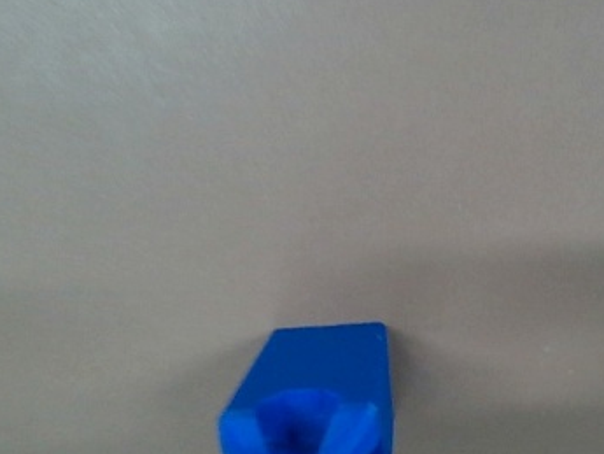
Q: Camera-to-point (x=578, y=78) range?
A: Depth: 23.6 cm.
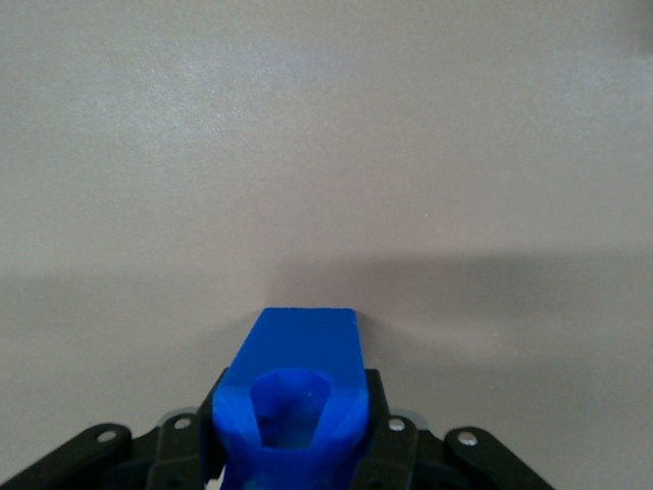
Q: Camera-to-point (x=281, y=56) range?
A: Depth: 17.4 cm.
